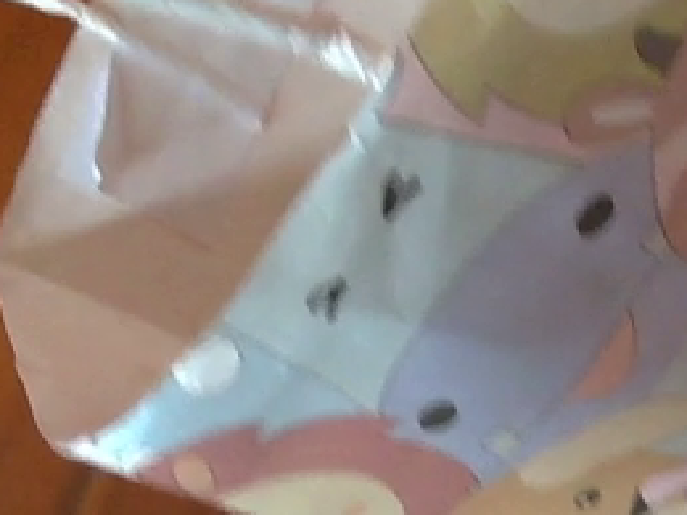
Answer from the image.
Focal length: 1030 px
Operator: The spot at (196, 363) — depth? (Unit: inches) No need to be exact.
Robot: Relative to the camera, the spot at (196, 363) sits at a depth of 5 in.
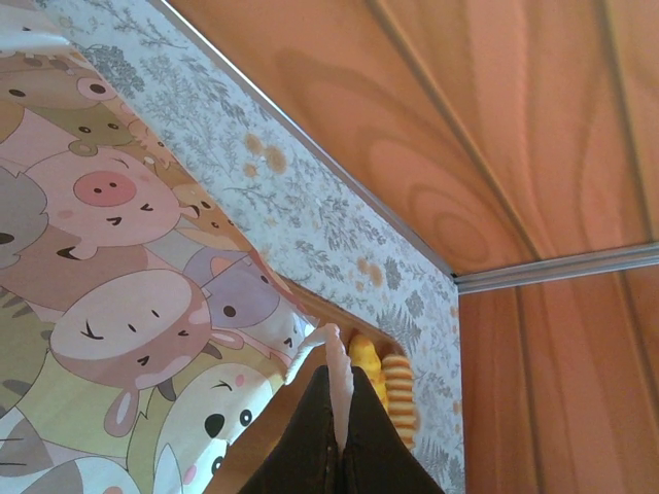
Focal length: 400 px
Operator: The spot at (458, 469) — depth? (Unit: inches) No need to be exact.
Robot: Relative to the camera, the spot at (458, 469) sits at a depth of 30 in.
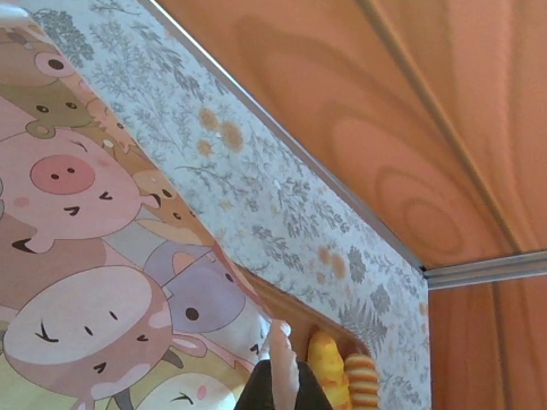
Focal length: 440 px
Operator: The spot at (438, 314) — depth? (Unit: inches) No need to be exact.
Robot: Relative to the camera, the spot at (438, 314) sits at a depth of 37 in.
